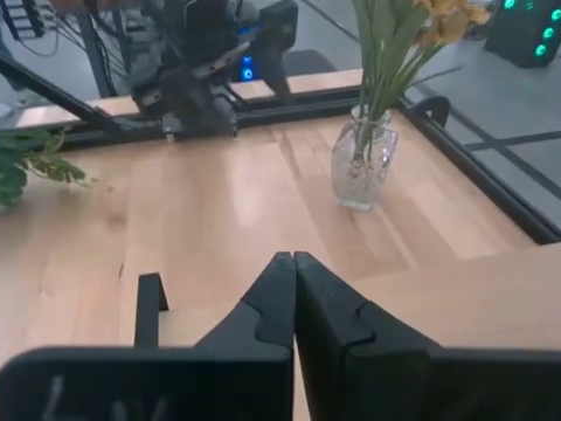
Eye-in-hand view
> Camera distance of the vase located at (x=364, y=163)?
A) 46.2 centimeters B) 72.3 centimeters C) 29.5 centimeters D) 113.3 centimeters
A)
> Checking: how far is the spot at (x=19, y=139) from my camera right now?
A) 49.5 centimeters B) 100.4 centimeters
A)
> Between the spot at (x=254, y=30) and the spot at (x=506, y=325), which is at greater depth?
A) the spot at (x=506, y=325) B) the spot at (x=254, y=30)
B)
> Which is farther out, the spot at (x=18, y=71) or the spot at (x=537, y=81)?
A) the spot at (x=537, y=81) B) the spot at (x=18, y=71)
A)
